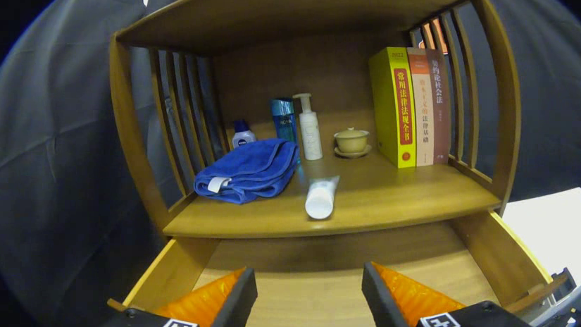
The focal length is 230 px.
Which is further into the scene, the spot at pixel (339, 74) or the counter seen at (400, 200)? The spot at pixel (339, 74), I'd say.
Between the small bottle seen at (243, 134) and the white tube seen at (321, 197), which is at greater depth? The farther one is the small bottle.
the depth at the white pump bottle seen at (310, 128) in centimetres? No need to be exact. 59 cm, roughly.
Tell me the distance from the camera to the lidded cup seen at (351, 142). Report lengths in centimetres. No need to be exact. The depth is 55 cm.
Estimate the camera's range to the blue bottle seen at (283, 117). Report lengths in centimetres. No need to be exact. 57 cm from the camera.
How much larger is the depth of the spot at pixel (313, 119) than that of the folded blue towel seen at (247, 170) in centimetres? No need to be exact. Something like 16 cm.
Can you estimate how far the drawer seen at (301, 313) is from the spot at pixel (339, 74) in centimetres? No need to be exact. It comes to 62 cm.
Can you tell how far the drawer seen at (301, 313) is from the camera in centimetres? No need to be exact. It's about 28 cm away.
